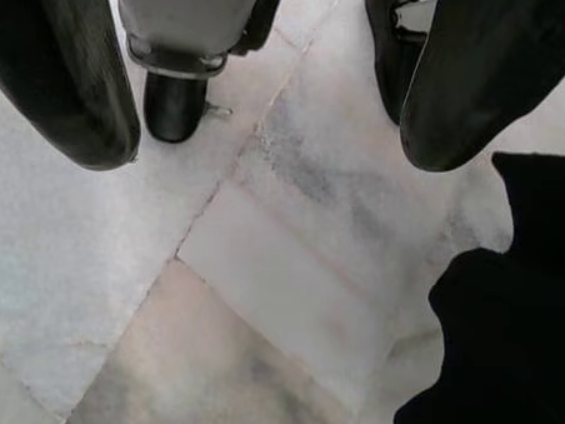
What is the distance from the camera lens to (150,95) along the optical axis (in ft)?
1.854

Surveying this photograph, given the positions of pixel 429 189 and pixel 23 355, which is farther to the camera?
pixel 429 189

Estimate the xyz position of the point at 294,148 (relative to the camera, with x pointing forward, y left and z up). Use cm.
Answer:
(64.5, -1.5, 8.2)

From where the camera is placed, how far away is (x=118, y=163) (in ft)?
0.325

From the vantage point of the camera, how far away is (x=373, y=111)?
0.669m

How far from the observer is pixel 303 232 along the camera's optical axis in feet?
2.137

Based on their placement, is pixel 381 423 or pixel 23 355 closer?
pixel 23 355

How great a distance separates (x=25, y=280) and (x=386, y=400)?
1.591 feet

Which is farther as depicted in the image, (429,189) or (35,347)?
(429,189)

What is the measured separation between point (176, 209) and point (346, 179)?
223 millimetres

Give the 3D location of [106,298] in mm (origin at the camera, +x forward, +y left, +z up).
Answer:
(600, 212, -104)

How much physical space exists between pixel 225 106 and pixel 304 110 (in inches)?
4.01

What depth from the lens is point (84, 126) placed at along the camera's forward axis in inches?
3.05

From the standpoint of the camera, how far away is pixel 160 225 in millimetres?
612

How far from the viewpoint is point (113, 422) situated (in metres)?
0.604

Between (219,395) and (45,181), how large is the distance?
0.338 m

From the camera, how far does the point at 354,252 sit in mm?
668

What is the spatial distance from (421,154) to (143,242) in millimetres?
545

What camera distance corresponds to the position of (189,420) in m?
0.625

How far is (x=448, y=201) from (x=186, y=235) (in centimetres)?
35.7

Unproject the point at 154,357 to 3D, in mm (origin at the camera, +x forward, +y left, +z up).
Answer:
(613, 157, -177)
